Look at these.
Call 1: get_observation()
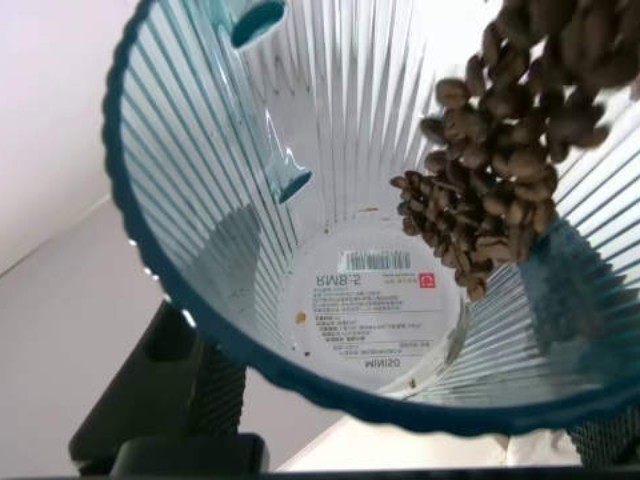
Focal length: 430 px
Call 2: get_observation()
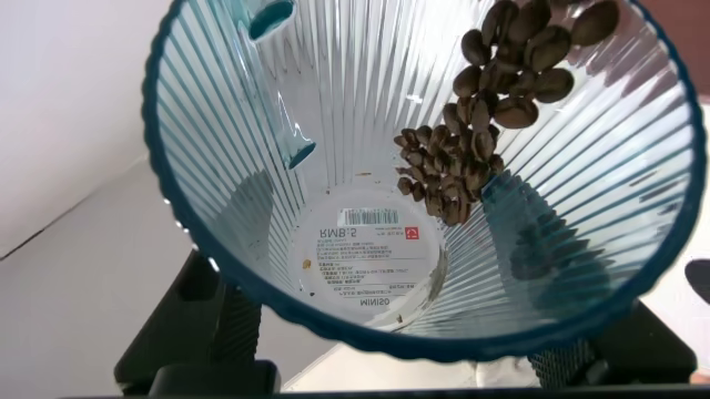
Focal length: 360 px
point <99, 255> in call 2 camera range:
52cm
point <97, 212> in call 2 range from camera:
56cm
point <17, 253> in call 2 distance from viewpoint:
53cm
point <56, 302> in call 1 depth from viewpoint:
55cm
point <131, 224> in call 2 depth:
54cm
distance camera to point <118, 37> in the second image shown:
42cm
